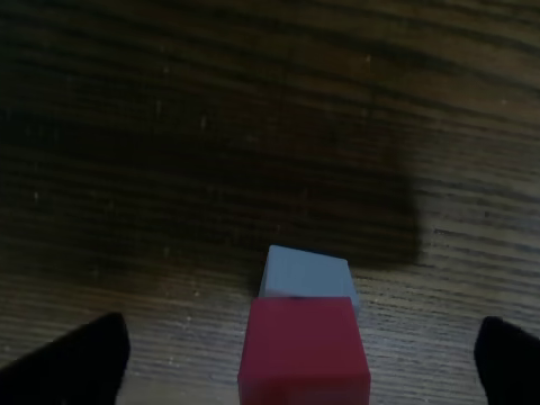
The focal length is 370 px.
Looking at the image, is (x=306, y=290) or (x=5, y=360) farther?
(x=5, y=360)

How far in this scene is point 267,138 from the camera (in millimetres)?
108

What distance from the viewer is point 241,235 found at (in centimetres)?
11.7

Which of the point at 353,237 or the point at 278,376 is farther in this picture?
the point at 353,237

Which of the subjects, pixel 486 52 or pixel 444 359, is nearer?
pixel 486 52

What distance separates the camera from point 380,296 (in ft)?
0.400

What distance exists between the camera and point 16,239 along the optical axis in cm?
12.1

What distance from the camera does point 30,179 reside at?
0.114 meters

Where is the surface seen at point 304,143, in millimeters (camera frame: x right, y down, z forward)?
(10, -17, 107)

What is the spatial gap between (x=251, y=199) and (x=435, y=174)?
0.057 m

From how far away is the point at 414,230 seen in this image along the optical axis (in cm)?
11.4

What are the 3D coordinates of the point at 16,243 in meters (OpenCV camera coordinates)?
(-0.080, 0.013, 0.121)

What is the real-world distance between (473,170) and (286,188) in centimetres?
5.8

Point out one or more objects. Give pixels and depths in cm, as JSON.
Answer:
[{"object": "white cube", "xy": [305, 273], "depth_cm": 10.6}, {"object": "red cube", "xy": [305, 351], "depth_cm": 7.5}]

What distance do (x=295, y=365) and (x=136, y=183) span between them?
0.072 metres

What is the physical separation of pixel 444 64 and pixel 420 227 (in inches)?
1.94

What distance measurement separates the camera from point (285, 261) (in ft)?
0.368

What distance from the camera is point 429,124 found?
0.104m
